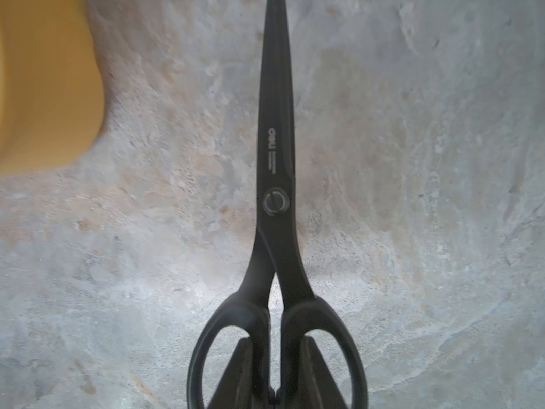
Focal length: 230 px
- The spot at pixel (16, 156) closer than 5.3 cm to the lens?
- no
